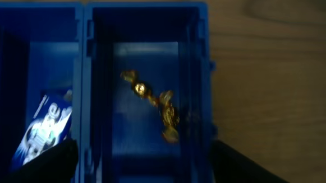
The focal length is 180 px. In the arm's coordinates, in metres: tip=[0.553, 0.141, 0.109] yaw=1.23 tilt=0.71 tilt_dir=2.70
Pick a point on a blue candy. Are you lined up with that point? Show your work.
Blue candy: at (45, 127)
Going straight down, the gripper lands at: (146, 119)
Error right in the picture ≈ -0.100 m
Error up in the picture ≈ -0.006 m
Picture right, in the arm's axes = (cos(yaw), sin(yaw)) = (cos(1.23), sin(1.23)) = (0.334, 0.942)
Picture up, in the arm's axes = (-sin(yaw), cos(yaw)) = (-0.942, 0.334)
Move = error right × picture right + error up × picture up = -0.100 × (0.334, 0.942) + (-0.006) × (-0.942, 0.334) = (-0.028, -0.096) m
Target = tip + move = (0.553, 0.141) + (-0.028, -0.096) = (0.525, 0.045) m
Length of the move = √((-0.028)² + (-0.096)²) = 0.100 m
Lined up (within 0.02 m)? 0.100 ≥ 0.02, so no
